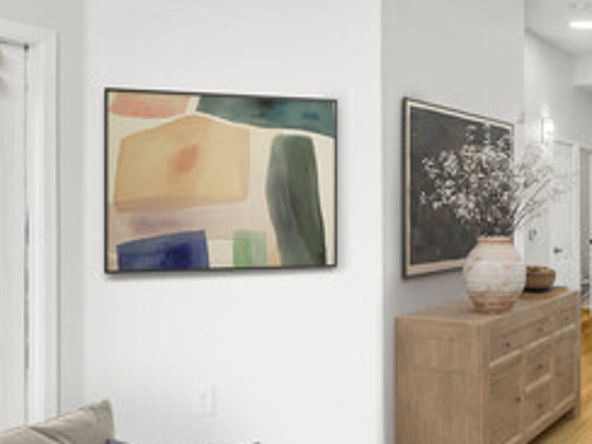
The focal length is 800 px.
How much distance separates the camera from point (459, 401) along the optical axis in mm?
3666

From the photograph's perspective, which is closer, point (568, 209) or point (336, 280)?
point (336, 280)

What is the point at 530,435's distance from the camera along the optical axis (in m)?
4.12

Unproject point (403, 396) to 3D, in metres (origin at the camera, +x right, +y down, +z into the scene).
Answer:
(0.52, 0.85, 3.85)

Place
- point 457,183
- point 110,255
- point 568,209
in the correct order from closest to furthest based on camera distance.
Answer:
point 110,255 < point 457,183 < point 568,209

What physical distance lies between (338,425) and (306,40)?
5.88 ft

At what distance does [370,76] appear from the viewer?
3837 millimetres

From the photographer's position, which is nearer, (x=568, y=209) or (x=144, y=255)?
(x=144, y=255)

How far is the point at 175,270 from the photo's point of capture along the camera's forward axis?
367cm

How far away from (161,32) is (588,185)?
255 inches

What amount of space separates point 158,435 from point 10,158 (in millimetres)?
1265

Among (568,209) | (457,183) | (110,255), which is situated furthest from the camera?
(568,209)

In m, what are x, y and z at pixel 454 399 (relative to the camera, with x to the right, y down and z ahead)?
(0.74, 0.83, 3.68)

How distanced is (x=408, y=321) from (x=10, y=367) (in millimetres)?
1666

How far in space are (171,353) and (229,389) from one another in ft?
0.97

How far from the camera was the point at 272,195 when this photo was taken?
3745 millimetres

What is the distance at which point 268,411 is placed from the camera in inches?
147

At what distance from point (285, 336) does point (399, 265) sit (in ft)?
2.20

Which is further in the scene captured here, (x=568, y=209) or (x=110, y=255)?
(x=568, y=209)

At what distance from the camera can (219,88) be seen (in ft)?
12.3

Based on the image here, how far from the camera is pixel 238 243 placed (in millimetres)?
3713

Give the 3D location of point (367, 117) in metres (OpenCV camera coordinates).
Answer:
(0.34, -0.48, 3.84)

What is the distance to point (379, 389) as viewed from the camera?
378 cm
